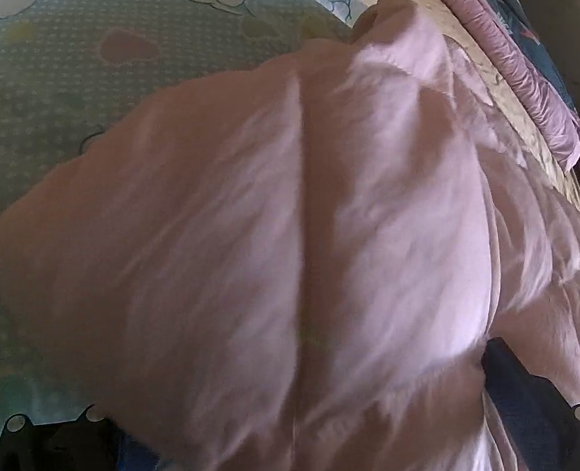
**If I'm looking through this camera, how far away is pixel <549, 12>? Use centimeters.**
97.7 cm

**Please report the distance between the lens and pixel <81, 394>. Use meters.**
0.089 m

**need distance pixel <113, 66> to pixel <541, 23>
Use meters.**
1.825 m

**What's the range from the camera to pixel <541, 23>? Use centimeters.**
103.3 cm

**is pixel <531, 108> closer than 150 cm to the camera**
yes

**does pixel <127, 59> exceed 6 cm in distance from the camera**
yes

